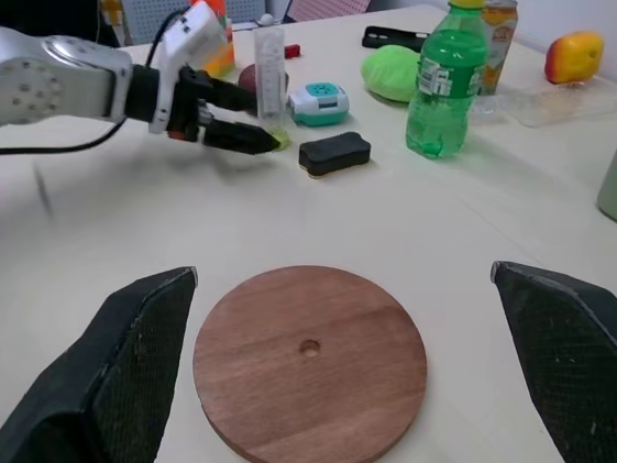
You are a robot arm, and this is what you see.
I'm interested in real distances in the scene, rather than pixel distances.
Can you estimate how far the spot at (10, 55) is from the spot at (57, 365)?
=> Around 0.345 metres, point to point.
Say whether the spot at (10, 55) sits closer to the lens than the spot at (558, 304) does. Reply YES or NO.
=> NO.
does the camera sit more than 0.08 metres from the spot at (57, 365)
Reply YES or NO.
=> NO.
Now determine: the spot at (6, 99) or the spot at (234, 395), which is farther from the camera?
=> Looks like the spot at (6, 99).
